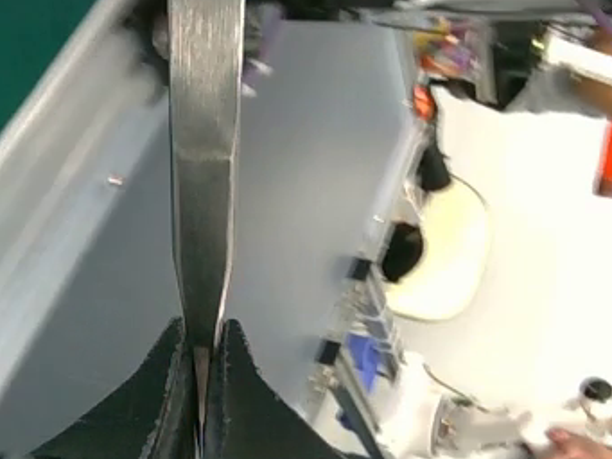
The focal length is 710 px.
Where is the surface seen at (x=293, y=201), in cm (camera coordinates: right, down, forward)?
(-1.4, -2.7, 70.8)

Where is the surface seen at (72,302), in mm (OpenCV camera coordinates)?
(-148, 46, 435)

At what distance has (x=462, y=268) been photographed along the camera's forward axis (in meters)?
1.49

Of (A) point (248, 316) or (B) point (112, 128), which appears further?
(A) point (248, 316)

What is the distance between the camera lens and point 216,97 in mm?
102

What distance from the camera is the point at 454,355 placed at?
2.27m

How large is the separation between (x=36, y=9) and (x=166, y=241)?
0.660 feet

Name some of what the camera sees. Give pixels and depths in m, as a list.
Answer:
- slim flat steel instrument (205, 79): 0.101 m

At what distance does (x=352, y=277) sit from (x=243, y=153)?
1.058 ft

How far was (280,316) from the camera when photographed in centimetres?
72.3

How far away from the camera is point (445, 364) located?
89.16 inches

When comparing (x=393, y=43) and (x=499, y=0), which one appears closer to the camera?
(x=499, y=0)

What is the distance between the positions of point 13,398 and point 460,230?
1222 millimetres

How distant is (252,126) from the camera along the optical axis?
60.7cm

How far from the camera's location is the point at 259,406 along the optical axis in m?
0.09

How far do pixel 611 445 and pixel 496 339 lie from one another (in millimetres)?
1408

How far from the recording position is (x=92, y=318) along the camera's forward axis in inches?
17.89
